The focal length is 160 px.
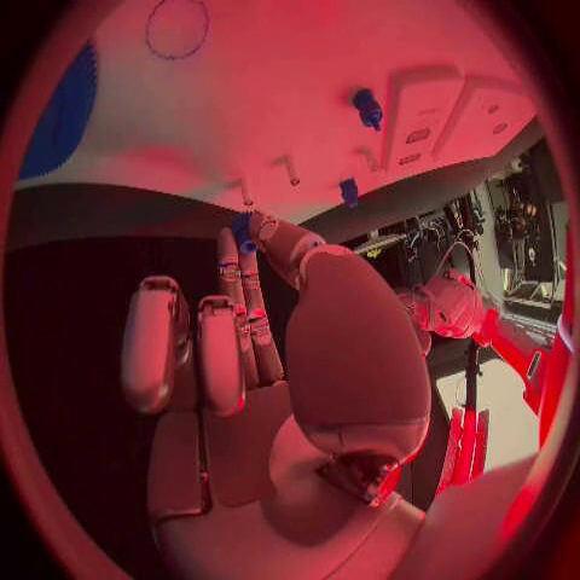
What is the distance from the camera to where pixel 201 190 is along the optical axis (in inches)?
4.57

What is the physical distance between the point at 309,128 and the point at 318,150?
0.03m

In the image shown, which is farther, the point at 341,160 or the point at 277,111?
the point at 341,160

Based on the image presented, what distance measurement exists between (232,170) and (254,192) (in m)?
0.04

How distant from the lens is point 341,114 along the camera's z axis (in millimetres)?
81

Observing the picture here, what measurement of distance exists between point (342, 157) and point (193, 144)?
12.5cm

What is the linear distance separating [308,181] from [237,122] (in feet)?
0.34

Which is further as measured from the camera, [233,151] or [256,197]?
[256,197]

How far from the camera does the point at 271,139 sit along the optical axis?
0.09 m

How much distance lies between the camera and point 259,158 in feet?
0.35

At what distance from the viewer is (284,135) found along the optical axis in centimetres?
9.3

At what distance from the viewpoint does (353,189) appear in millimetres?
175

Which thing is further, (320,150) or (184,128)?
(320,150)

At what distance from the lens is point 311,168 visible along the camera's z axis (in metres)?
0.14

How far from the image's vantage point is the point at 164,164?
76 mm

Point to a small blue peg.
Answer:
(242,233)

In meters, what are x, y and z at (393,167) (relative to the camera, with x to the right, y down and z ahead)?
(0.129, -0.117, 0.149)

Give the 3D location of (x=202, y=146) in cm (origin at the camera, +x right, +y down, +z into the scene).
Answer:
(-5.2, -7.1, 7.8)
